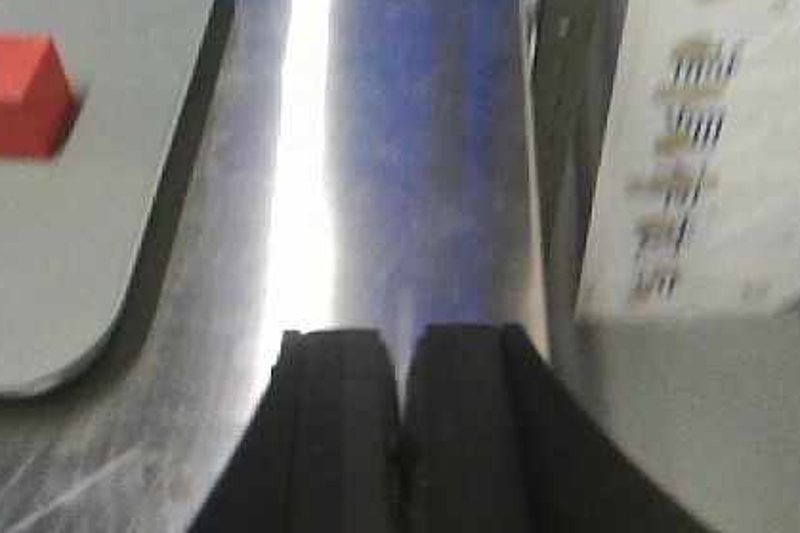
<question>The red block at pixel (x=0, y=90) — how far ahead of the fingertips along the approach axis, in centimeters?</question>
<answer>Roughly 22.0 cm.</answer>
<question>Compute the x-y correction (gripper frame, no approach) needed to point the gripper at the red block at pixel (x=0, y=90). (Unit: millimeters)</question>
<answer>Shift 139 mm to the left and 36 mm down.</answer>
